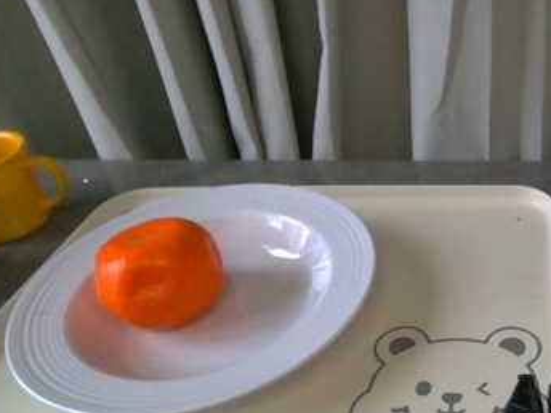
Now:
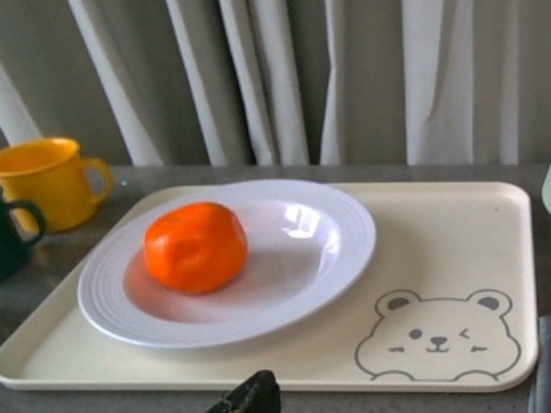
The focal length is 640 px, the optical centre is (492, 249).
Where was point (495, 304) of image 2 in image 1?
[521, 348]
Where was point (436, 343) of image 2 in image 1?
[449, 401]
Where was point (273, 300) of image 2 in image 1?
[250, 339]
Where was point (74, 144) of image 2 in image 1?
[19, 139]
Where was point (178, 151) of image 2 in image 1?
[150, 142]
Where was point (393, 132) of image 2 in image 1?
[396, 123]
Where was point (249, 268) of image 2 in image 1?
[224, 295]
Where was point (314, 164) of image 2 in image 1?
[305, 158]
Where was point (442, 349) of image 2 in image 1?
[457, 411]
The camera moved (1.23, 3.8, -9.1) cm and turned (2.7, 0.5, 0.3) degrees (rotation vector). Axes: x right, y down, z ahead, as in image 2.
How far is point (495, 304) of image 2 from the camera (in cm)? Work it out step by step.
Match in image 1: (521, 348)
Lens distortion: small
With the camera's turn undone = (521, 348) rotated by (-2.7, -0.5, -0.3) degrees = (516, 379)
Parallax in y = 379 − 304 = 75 px
Pixels from centre = 379 − 249 = 130 px
Depth = (focal length × move down − pixels from centre × move ahead) ÷ parallax = (640 × 3.8 − 130 × (-9.1)) ÷ 75 = (2432 − (-1183)) ÷ 75 = 3615 ÷ 75 = 48.2 cm
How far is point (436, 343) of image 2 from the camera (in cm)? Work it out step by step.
Match in image 1: (449, 401)
Lens distortion: small
With the camera's turn undone = (449, 401) rotated by (-2.7, -0.5, -0.3) degrees = (444, 434)
Parallax in y = 434 − 343 = 91 px
Pixels from centre = 434 − 249 = 185 px
Depth = (focal length × move down − pixels from centre × move ahead) ÷ parallax = (640 × 3.8 − 185 × (-9.1)) ÷ 91 = (2432 − (-1683.5)) ÷ 91 = 4115.5 ÷ 91 = 45.2 cm
